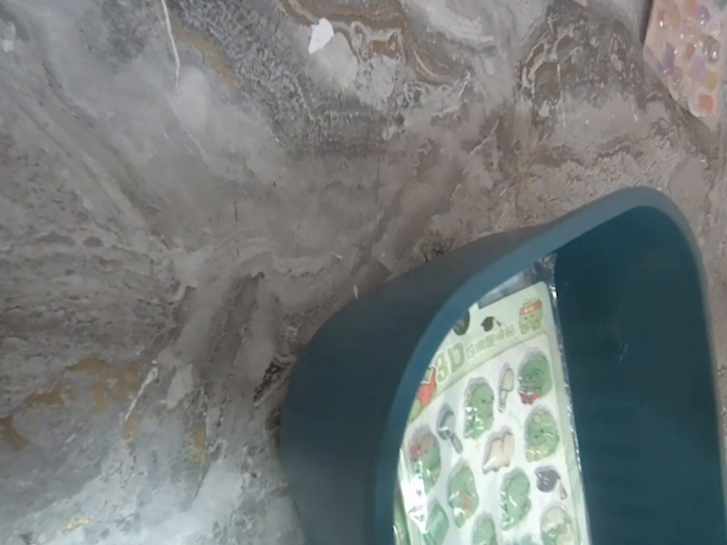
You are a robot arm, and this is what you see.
Q1. Which object has the greater depth, the surface at (x=216, y=241) or the surface at (x=40, y=397)?
A1. the surface at (x=216, y=241)

Q2. which is nearer, the surface at (x=620, y=53) or the surface at (x=567, y=438)
A2. the surface at (x=567, y=438)

Q3. Looking at this photo, would you say the surface at (x=129, y=394) is nearer to the camera than the surface at (x=529, y=514)?
A3. yes

